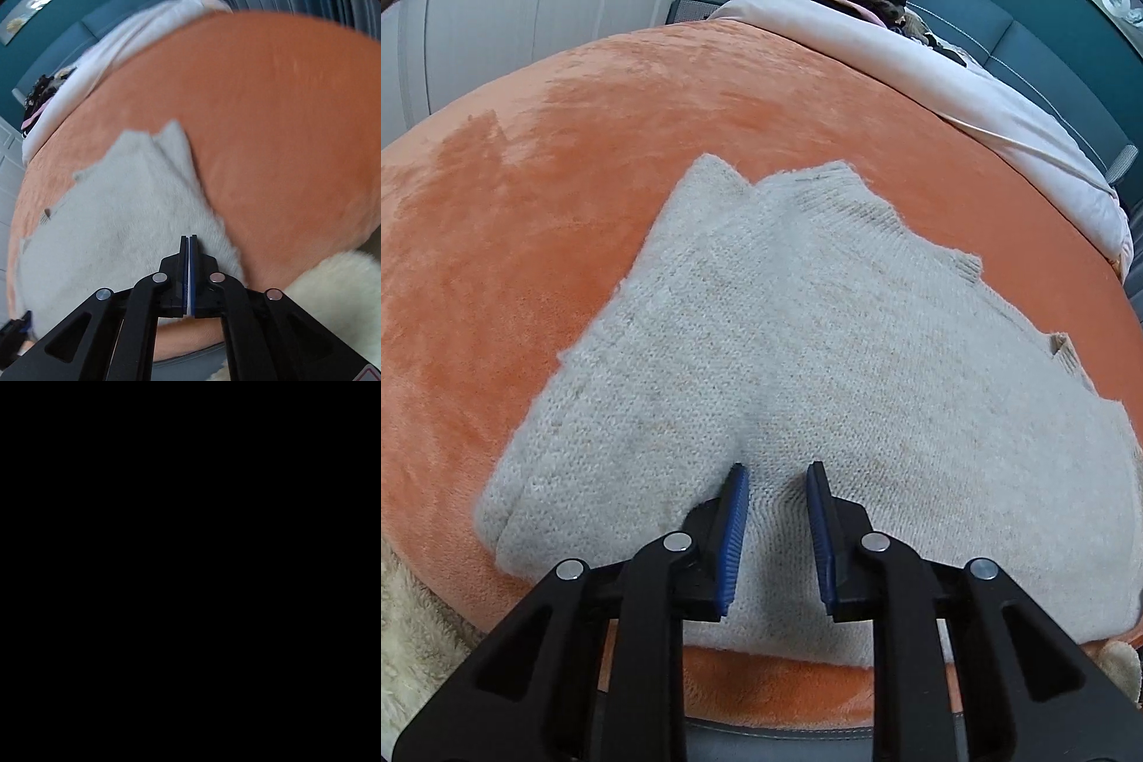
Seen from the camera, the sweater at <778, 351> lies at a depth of 0.165 m.
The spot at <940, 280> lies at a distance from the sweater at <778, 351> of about 0.166 m.
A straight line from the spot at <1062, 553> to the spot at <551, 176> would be 0.452 m long.
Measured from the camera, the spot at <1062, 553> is 0.181 m away.
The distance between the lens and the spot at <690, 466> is 0.127 m.
